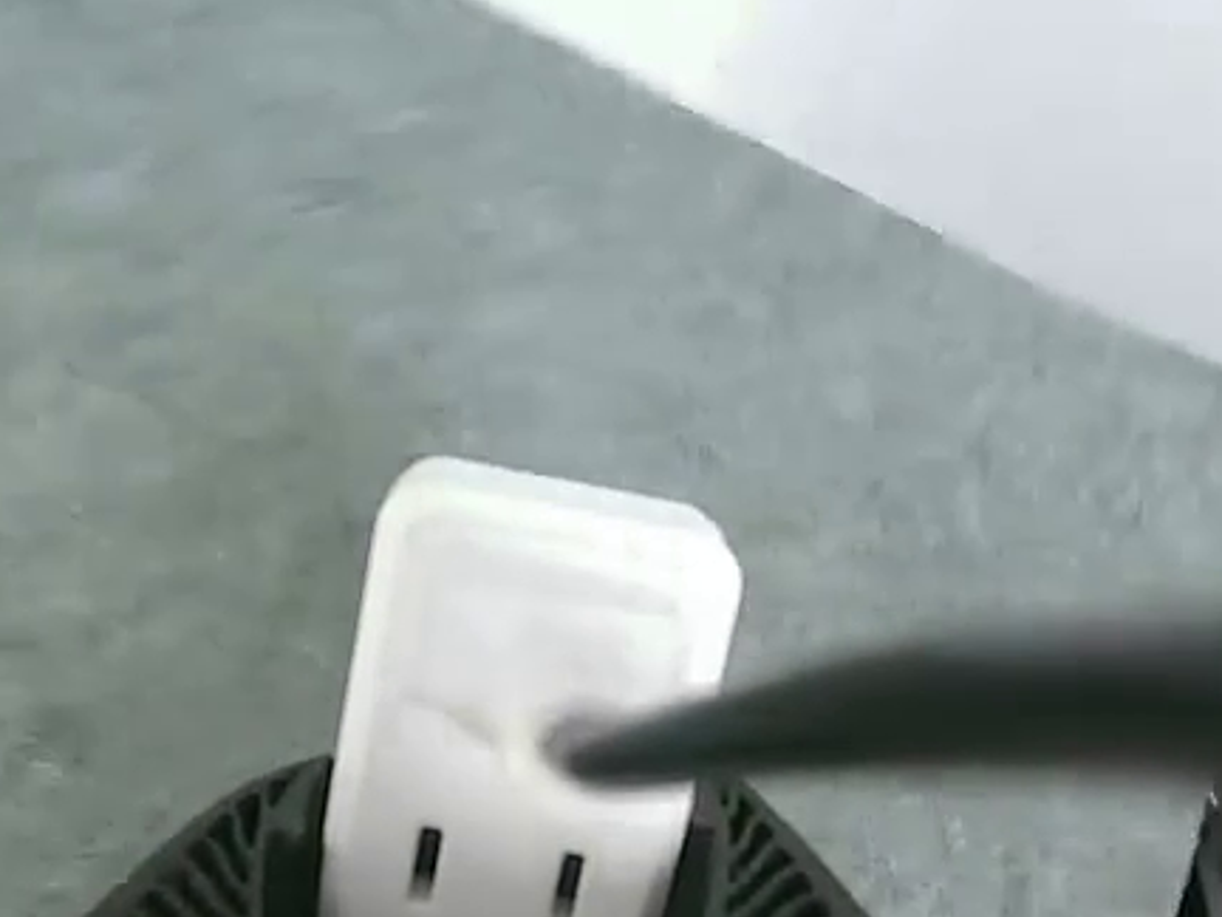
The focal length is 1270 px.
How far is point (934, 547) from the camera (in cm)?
30.2
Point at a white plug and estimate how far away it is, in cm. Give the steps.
Location: (493, 892)
Edges: (337, 753), (687, 821)
Span in the image = √((687 - 337)² + (821 - 753)²) = 357 px
Physical span ≈ 3.2 cm
Depth = focal length · physical span / span in the image = 1270 · 3.2 / 357 = 11.4 cm
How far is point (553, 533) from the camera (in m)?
0.110
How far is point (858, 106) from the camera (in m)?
0.405
